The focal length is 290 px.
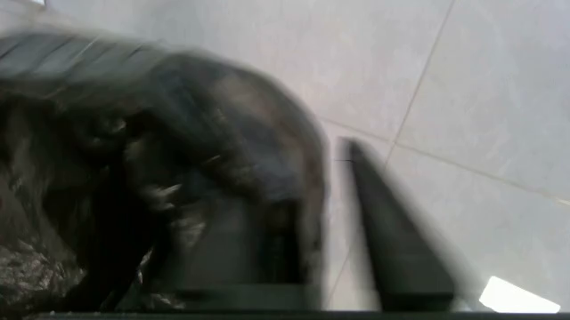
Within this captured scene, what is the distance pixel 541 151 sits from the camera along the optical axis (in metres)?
0.303

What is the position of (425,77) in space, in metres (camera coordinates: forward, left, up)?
(0.335, -0.164, 0.097)

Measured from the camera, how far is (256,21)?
39.5 centimetres

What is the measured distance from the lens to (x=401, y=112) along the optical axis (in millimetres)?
346

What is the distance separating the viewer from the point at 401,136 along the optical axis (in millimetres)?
347

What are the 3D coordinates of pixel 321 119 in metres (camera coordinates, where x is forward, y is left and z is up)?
(0.379, -0.048, 0.054)

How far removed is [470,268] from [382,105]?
0.718ft

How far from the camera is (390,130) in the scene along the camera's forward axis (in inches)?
13.80

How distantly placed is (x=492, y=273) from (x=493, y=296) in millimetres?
28

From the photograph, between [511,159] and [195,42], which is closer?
[511,159]

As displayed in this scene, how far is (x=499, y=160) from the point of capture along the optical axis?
315mm

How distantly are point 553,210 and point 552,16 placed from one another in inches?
7.95

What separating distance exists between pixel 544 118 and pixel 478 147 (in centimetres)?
6.6

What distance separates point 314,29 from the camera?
374mm

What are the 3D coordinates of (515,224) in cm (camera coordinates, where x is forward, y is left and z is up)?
(31.5, -25.5, -7.1)

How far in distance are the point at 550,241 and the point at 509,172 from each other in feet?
0.277

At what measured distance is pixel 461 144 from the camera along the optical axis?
1.070 ft

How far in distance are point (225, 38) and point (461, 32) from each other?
0.296 metres

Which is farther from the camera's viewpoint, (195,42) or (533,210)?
(195,42)

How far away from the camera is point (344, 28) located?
0.362m
